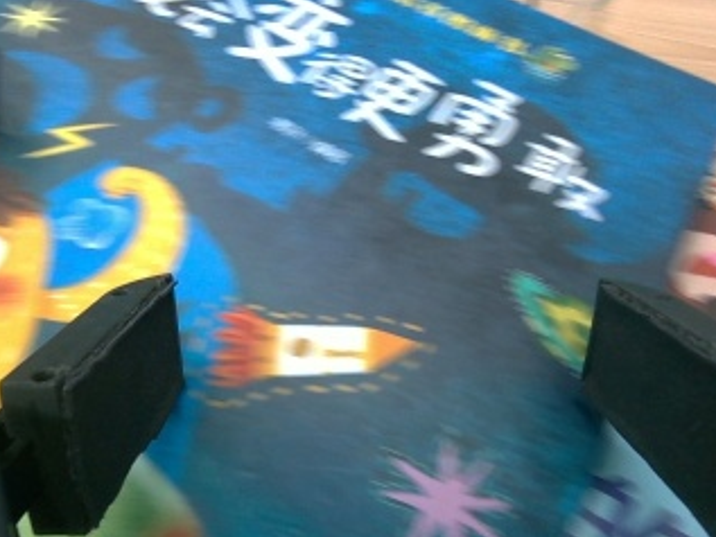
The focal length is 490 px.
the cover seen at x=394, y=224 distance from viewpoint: 10.5cm
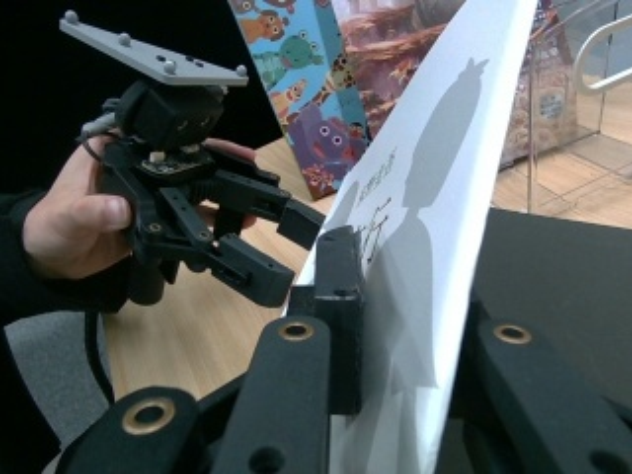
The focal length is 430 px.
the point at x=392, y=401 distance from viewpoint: 7.6cm
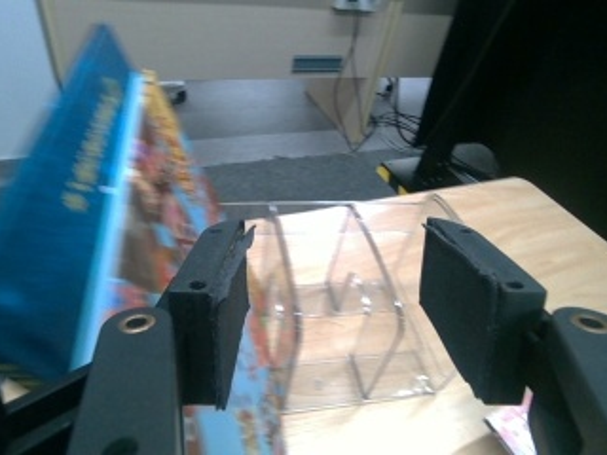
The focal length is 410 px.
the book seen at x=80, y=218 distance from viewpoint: 14.4cm
